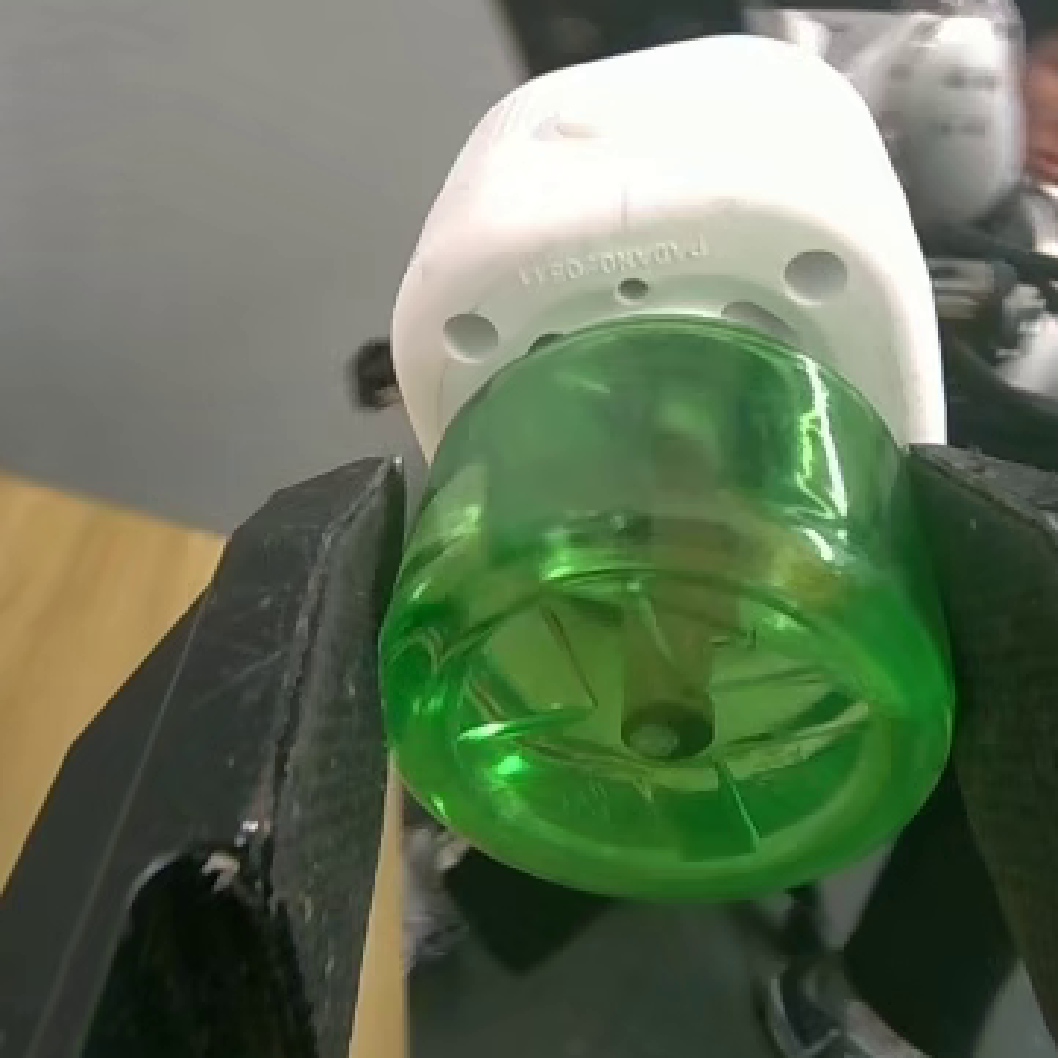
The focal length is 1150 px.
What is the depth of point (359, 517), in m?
0.085
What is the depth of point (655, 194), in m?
0.104
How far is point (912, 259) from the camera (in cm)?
10.9
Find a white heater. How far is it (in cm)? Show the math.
Location: (652, 262)
Opposite edges: (653, 52), (670, 899)
Size in pixels = √((670 − 653)² + (899 − 52)²) = 847 px
True size ≈ 8.4 cm
Depth = focal length × true size / size in pixels = 1150 × 8.4 / 847 = 11.4 cm
